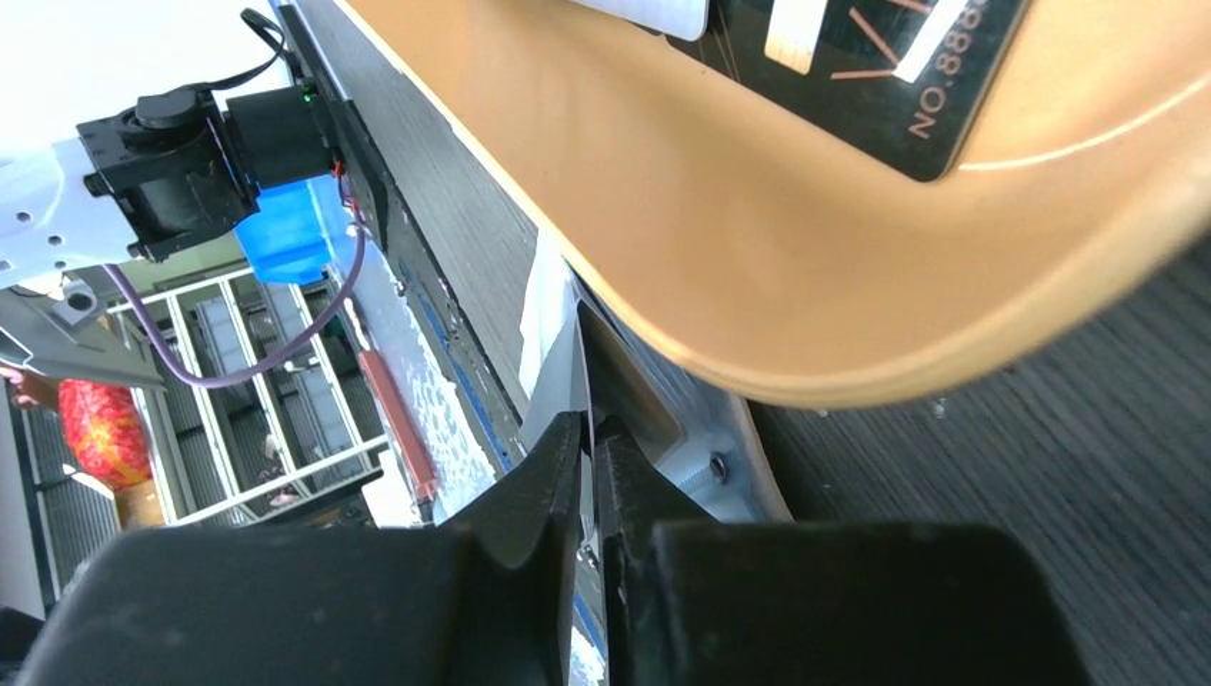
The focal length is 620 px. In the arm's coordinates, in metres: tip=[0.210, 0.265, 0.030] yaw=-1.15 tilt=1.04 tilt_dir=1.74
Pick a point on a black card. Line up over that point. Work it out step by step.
Black card: at (857, 73)
Going straight down, the gripper lands at: (653, 396)
Error right in the picture: about 0.042 m
Error up in the picture: about 0.086 m
Picture right, in the arm's axes = (cos(yaw), sin(yaw)) = (cos(-1.15), sin(-1.15)) = (0.408, -0.913)
Picture up, in the arm's axes = (-sin(yaw), cos(yaw)) = (0.913, 0.408)
Move = error right * picture right + error up * picture up = 0.042 * (0.408, -0.913) + 0.086 * (0.913, 0.408) = (0.096, -0.003) m
Target = tip + move = (0.210, 0.265) + (0.096, -0.003) = (0.306, 0.262) m
Distance to move = sqrt(0.096^2 + (-0.003)^2) = 0.096 m
Lined up before moving (within 0.02 m)? 0.096 >= 0.02, so no
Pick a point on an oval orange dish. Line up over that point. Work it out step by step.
Oval orange dish: at (857, 273)
Going straight down, the gripper lands at: (653, 396)
Error right in the picture: about 0.060 m
Error up in the picture: about 0.072 m
Picture right, in the arm's axes = (cos(yaw), sin(yaw)) = (cos(-1.15), sin(-1.15)) = (0.408, -0.913)
Picture up, in the arm's axes = (-sin(yaw), cos(yaw)) = (0.913, 0.408)
Move = error right * picture right + error up * picture up = 0.060 * (0.408, -0.913) + 0.072 * (0.913, 0.408) = (0.090, -0.025) m
Target = tip + move = (0.210, 0.265) + (0.090, -0.025) = (0.300, 0.240) m
Distance to move = sqrt(0.090^2 + (-0.025)^2) = 0.093 m
Lined up before moving (within 0.02 m)? 0.093 >= 0.02, so no
